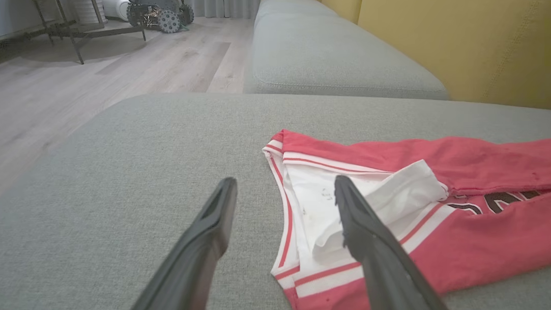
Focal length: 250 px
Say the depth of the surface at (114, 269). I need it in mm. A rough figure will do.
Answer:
It's roughly 192 mm from the lens.
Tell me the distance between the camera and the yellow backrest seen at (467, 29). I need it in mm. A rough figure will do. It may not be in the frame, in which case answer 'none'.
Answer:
The depth is 653 mm.
